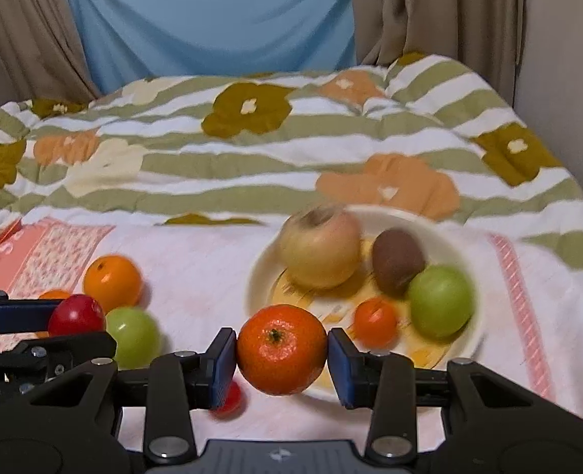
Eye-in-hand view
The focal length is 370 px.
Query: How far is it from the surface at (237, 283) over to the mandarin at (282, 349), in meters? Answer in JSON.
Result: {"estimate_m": 0.231}
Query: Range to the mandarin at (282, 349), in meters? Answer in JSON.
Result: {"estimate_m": 0.124}
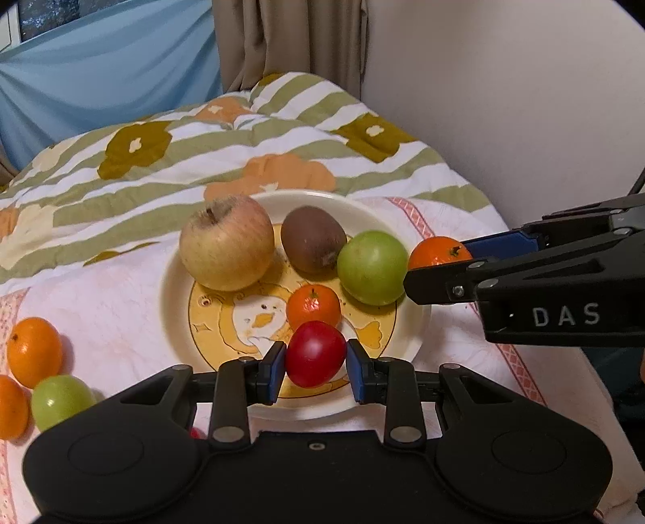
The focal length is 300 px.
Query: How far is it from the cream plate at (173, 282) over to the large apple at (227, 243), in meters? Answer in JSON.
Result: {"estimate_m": 0.061}
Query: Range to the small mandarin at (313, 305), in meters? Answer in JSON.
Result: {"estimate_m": 0.191}
